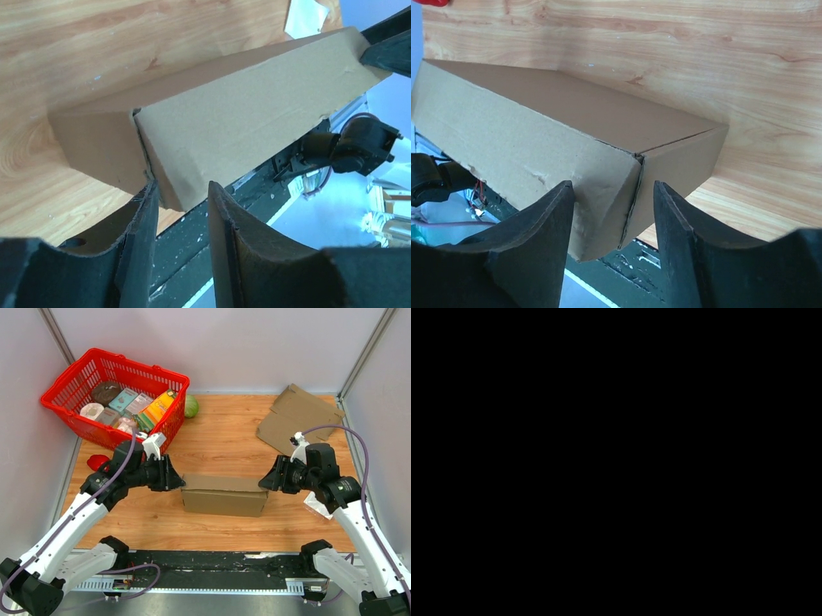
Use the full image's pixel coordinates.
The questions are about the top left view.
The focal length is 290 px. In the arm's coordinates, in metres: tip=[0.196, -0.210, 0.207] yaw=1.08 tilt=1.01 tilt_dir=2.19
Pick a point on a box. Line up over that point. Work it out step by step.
Box: at (244, 116)
Going straight down, the gripper lands at: (182, 185)
Error right in the picture ≈ 0.050 m
Error up in the picture ≈ 0.039 m
Picture right, in the arm's axes = (cos(yaw), sin(yaw)) = (cos(1.08), sin(1.08)) = (0.471, 0.882)
Picture up, in the arm's axes = (-sin(yaw), cos(yaw)) = (-0.882, 0.471)
Move = error right · picture right + error up · picture up = 0.050 · (0.471, 0.882) + 0.039 · (-0.882, 0.471) = (-0.011, 0.062) m
Goal = tip + move = (0.196, -0.210) + (-0.011, 0.062) = (0.185, -0.148) m
Length of the move = √((-0.011)² + 0.062²) = 0.063 m
Lined up before moving (within 0.02 m)? 0.063 ≥ 0.02, so no
